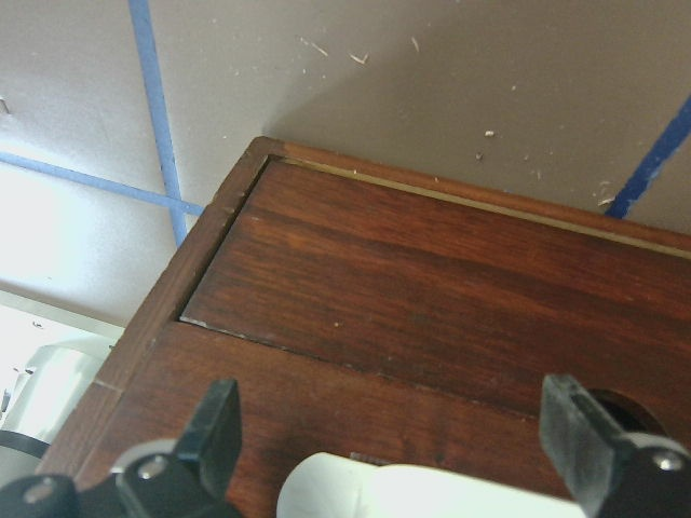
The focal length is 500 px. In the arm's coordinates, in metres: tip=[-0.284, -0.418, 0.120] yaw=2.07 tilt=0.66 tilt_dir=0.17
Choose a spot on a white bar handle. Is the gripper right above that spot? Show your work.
White bar handle: at (362, 492)
Where the gripper would land: (445, 149)
Offset right in the image ~ -0.002 m
Offset up in the image ~ -0.017 m
Image right, in the arm's axes = (cos(yaw), sin(yaw)) = (cos(2.07), sin(2.07)) = (-0.479, 0.878)
Image up, in the arm's axes = (-sin(yaw), cos(yaw)) = (-0.878, -0.479)
Move = offset right * image right + offset up * image up = -0.002 * (-0.479, 0.878) + (-0.017) * (-0.878, -0.479) = (0.016, 0.006) m
New position = tip + move = (-0.284, -0.418) + (0.016, 0.006) = (-0.268, -0.412) m
Distance to move = sqrt(0.016**2 + 0.006**2) = 0.017 m
Lined up (within 0.02 m)? 0.017 < 0.02, so yes
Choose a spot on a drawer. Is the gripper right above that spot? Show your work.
Drawer: at (432, 301)
Where the gripper would land: (445, 149)
Offset right in the image ~ 0.007 m (as if seen from straight overhead; perspective puts the point's pixel left of the landing spot)
Offset up in the image ~ -0.018 m
Image right, in the arm's axes = (cos(yaw), sin(yaw)) = (cos(2.07), sin(2.07)) = (-0.479, 0.878)
Image up, in the arm's axes = (-sin(yaw), cos(yaw)) = (-0.878, -0.479)
Move = offset right * image right + offset up * image up = 0.007 * (-0.479, 0.878) + (-0.018) * (-0.878, -0.479) = (0.012, 0.015) m
New position = tip + move = (-0.284, -0.418) + (0.012, 0.015) = (-0.272, -0.403) m
Distance to move = sqrt(0.012**2 + 0.015**2) = 0.019 m
Lined up (within 0.02 m)? 0.019 < 0.02, so yes
